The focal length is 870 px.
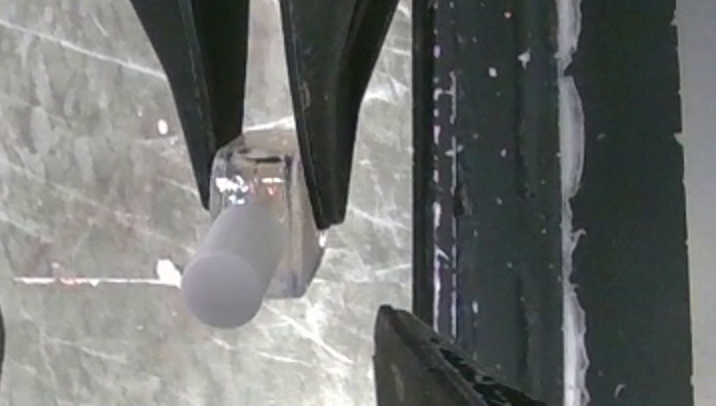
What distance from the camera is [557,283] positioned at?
17.11 inches

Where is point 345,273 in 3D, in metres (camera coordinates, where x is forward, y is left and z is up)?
(0.445, 0.008, -0.036)

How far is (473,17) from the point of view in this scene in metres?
0.456

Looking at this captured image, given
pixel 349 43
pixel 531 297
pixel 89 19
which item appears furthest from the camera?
pixel 89 19

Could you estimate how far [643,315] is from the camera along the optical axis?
42.7cm

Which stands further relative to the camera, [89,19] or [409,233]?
[89,19]

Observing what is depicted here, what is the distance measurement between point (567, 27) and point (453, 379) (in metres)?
0.368

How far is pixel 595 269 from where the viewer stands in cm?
43.2

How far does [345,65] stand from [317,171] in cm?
2.5

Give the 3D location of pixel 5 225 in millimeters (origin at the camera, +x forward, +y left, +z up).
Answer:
(464, 199, -12)

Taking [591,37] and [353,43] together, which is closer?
[353,43]

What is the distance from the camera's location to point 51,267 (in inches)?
18.06

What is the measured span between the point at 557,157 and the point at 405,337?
0.326m

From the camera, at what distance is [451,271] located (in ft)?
1.445

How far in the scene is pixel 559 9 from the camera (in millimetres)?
452

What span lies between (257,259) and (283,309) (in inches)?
11.47

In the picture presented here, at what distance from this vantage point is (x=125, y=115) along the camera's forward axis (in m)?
0.467

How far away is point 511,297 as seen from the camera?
436 millimetres

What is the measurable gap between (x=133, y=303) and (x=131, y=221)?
45 millimetres

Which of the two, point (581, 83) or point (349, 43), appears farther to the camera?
point (581, 83)

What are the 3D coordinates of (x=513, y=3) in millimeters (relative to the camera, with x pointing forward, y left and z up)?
(455, -76, 101)

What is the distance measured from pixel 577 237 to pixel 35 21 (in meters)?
0.317

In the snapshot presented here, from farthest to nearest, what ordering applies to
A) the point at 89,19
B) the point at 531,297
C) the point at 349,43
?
the point at 89,19 > the point at 531,297 > the point at 349,43
